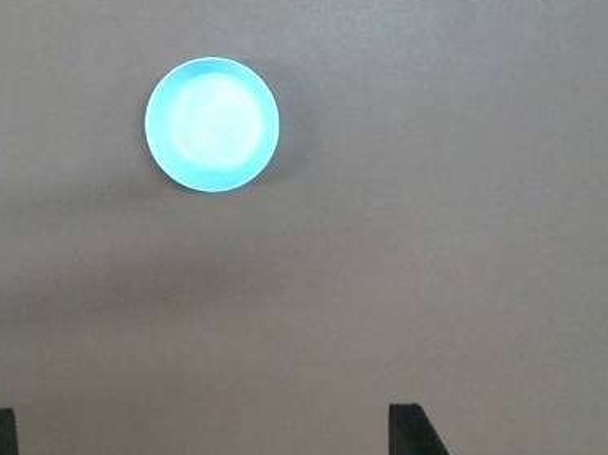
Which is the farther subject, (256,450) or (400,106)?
(256,450)

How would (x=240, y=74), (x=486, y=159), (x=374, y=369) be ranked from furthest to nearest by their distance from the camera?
(x=374, y=369), (x=486, y=159), (x=240, y=74)

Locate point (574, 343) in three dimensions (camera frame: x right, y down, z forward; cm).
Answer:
(27.0, 11.5, 66.8)

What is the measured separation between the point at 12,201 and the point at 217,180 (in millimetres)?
210

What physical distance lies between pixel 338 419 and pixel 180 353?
178mm

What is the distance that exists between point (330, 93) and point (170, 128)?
0.510 ft

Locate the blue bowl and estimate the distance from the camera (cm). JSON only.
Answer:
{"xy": [214, 126], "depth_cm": 59.6}

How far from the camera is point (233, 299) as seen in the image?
2.094ft

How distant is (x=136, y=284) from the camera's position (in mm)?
629

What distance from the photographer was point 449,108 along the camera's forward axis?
608 millimetres

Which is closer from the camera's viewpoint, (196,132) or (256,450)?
(196,132)

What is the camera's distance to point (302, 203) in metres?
0.62

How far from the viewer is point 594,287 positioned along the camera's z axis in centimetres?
65.6

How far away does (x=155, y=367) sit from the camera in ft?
2.13

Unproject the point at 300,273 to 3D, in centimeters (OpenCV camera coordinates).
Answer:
(-0.5, 4.5, 63.6)

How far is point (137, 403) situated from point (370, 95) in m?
0.39

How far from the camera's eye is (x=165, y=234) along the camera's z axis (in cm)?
61.9

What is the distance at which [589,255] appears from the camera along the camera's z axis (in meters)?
0.65
